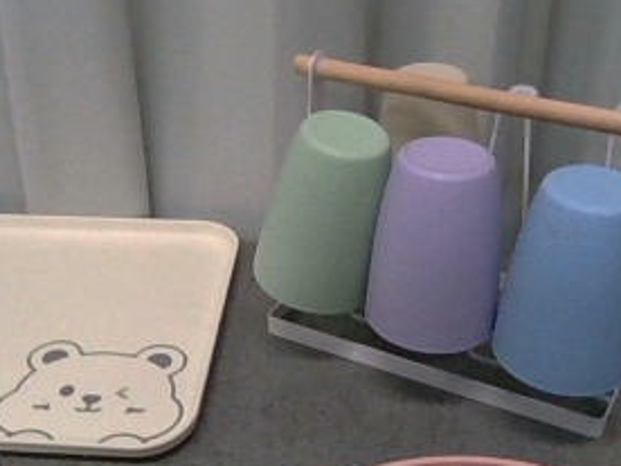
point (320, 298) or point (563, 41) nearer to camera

Point (320, 298).

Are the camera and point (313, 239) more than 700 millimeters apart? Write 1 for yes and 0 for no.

0

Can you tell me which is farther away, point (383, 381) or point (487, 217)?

Point (383, 381).

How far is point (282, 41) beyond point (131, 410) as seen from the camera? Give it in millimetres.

Roughly 108 millimeters.

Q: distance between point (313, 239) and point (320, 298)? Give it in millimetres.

Roughly 40 millimeters.

